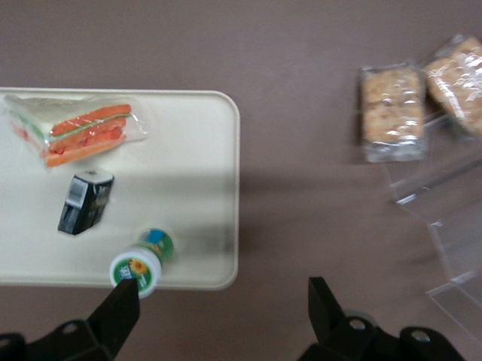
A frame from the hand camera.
Prompt: how far left right up down to get on the tray seen at 188,150
A) 6.4 centimetres left, 6.4 centimetres up
B) 6.4 centimetres right, 6.4 centimetres down
C) 6.4 centimetres left, 6.4 centimetres down
D) 6.4 centimetres right, 6.4 centimetres up
Response: A)

Prompt: Tell me the along-axis distance from the gripper's tips to the tray seen at 188,150.
A) 6.2 centimetres
B) 23.3 centimetres
C) 15.0 centimetres
D) 9.6 centimetres
Response: B)

